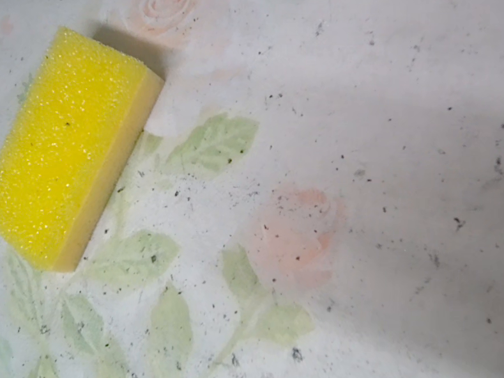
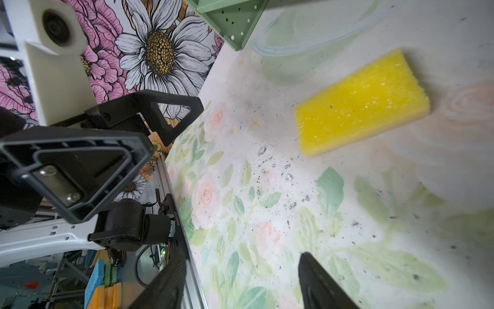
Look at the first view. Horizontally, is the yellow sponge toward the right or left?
left
